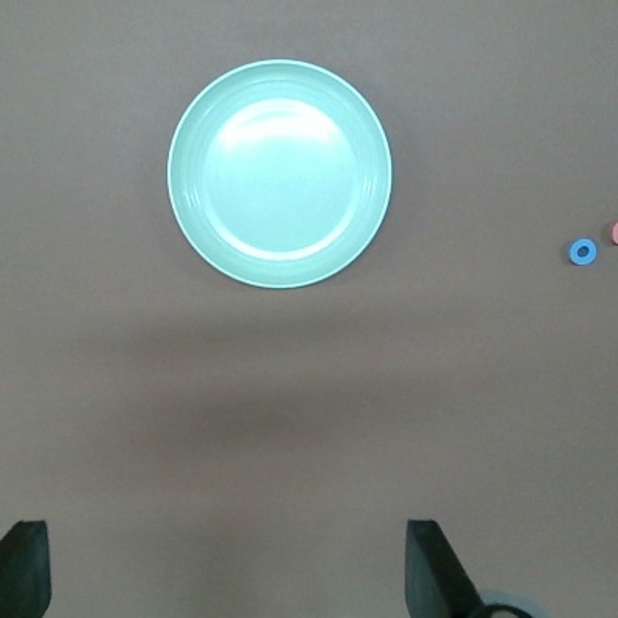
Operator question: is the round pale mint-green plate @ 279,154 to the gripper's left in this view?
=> no
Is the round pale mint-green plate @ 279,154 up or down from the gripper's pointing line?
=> up
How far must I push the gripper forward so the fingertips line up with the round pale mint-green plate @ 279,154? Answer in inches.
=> 15.8
